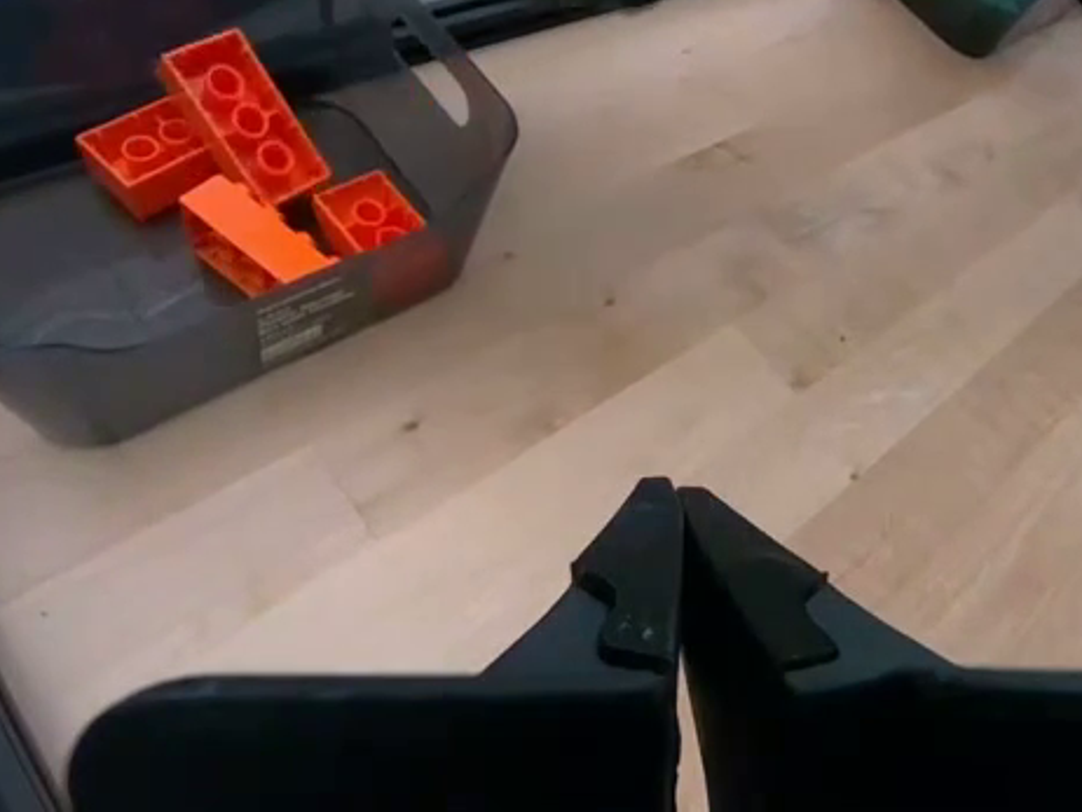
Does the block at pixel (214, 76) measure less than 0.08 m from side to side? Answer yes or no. yes
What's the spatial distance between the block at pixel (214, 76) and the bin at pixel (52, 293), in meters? 0.105 m
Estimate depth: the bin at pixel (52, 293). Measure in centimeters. 29.0 cm
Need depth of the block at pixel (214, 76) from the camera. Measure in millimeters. 295 mm
